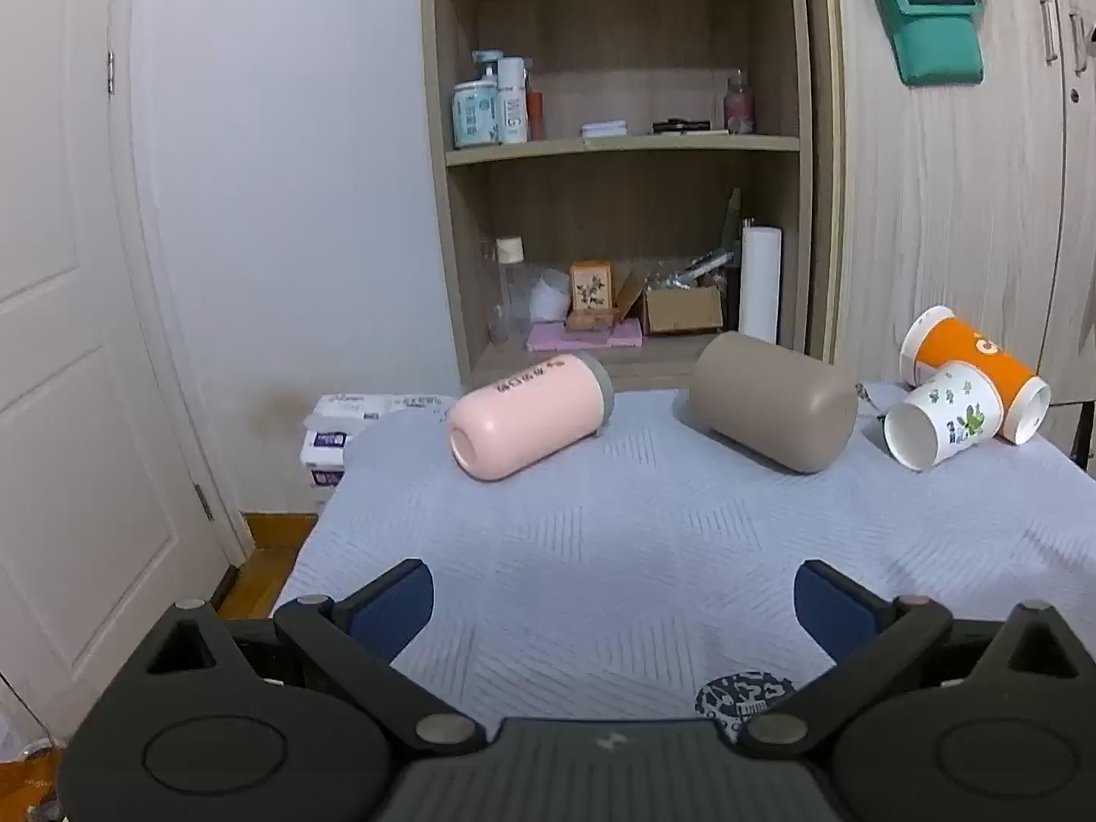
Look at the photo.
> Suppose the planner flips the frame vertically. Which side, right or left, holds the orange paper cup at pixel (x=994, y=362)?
right
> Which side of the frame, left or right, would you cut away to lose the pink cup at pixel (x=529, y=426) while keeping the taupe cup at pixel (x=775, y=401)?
left
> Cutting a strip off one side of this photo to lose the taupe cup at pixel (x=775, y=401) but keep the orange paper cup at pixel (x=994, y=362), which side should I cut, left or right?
left
